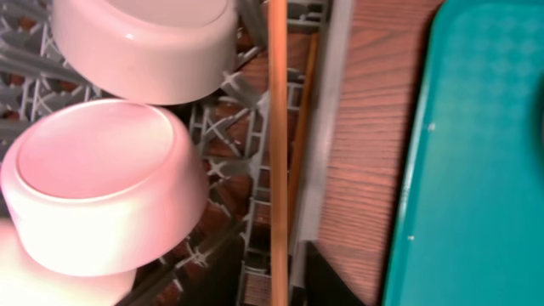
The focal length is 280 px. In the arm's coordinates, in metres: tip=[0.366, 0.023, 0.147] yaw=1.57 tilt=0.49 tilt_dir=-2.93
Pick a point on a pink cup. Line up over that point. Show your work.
Pink cup: at (101, 187)
Going straight down, the gripper lands at: (290, 196)
Offset right in the picture ≈ -0.093 m
Offset up in the picture ≈ 0.017 m
Picture right, in the arm's axes = (cos(yaw), sin(yaw)) = (cos(1.57), sin(1.57)) = (0.001, 1.000)
Picture up, in the arm's axes = (-sin(yaw), cos(yaw)) = (-1.000, 0.001)
Move = offset right · picture right + offset up · picture up = -0.093 · (0.001, 1.000) + 0.017 · (-1.000, 0.001) = (-0.017, -0.093) m
Goal = tip + move = (0.366, 0.023) + (-0.017, -0.093) = (0.349, -0.070) m
Length of the move = √((-0.017)² + (-0.093)²) = 0.095 m
Lined up already (within 0.02 m)? 0.095 ≥ 0.02, so no
